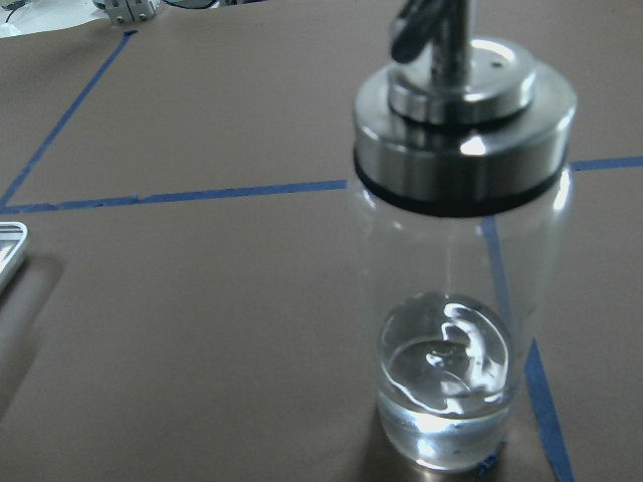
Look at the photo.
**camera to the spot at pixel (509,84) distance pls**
About 98 mm from the camera.

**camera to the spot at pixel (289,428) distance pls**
About 229 mm from the camera.

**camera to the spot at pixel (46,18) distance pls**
About 1048 mm from the camera.

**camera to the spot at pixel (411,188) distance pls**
About 107 mm from the camera.

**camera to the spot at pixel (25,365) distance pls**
About 277 mm from the camera.

